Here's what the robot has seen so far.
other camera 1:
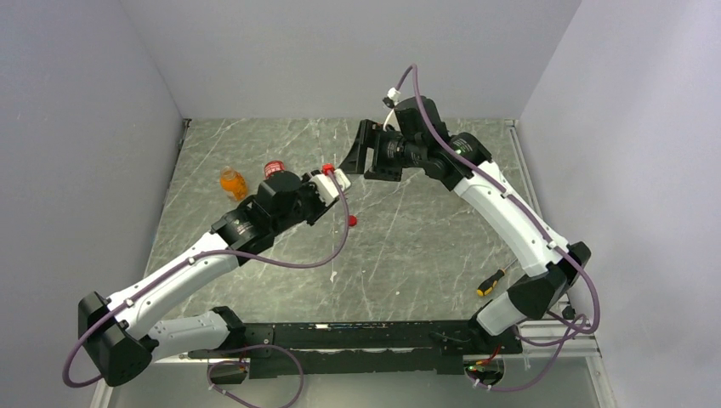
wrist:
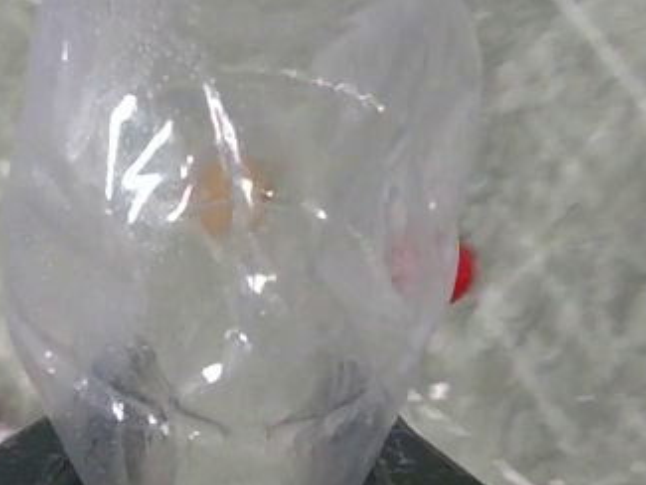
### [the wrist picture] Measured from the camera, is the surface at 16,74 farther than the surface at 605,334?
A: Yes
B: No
A

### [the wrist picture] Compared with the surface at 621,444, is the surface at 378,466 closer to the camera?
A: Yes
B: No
A

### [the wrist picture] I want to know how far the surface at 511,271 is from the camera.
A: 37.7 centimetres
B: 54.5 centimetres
A

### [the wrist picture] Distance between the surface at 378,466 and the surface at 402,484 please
0.7 centimetres

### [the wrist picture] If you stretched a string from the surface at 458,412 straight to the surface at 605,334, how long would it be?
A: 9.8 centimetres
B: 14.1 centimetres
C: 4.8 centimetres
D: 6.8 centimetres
D

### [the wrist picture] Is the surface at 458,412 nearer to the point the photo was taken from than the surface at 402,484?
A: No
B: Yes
A

